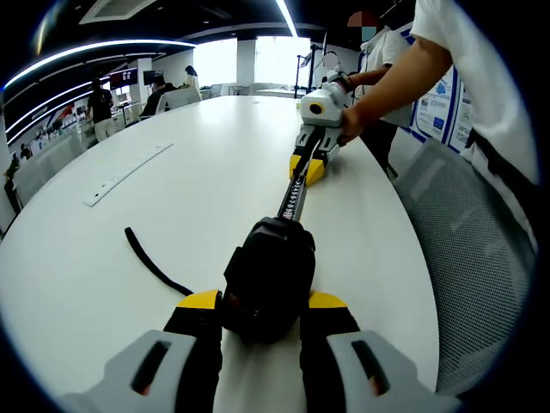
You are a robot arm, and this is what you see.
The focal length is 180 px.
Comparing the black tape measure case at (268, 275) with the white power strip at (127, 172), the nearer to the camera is the black tape measure case.
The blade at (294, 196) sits 260 mm from the camera.
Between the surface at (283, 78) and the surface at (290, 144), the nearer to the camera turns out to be the surface at (290, 144).
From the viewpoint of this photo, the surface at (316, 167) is 286 mm away.
